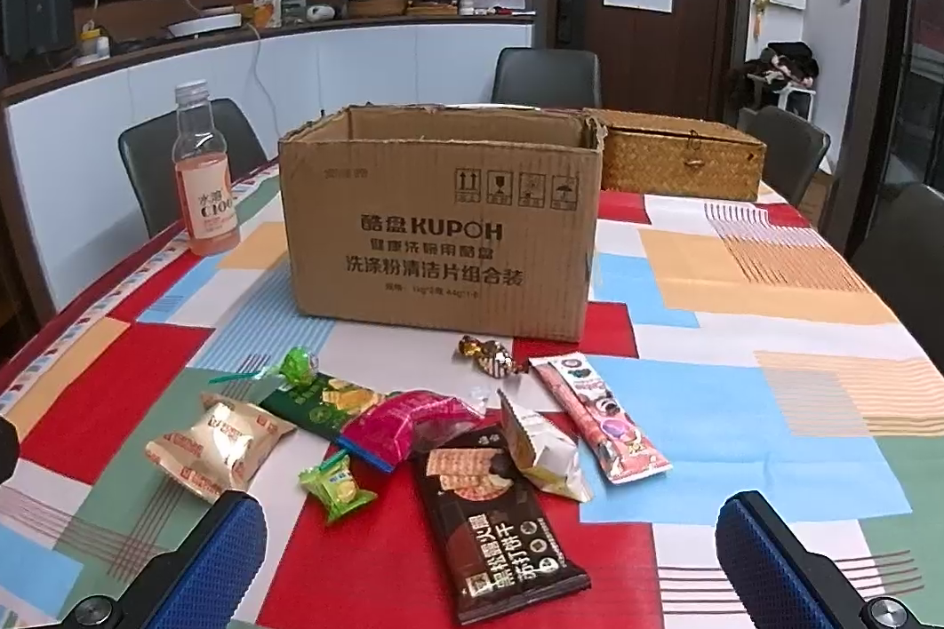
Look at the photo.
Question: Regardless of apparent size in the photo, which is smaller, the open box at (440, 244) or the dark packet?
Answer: The dark packet

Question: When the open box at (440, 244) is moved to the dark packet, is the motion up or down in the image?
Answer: Down

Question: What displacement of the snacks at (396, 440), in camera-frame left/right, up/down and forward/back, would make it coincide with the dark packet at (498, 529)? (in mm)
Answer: Right: 52 millimeters; down: 40 millimeters; back: 18 millimeters

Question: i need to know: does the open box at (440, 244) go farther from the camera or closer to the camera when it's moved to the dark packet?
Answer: Closer

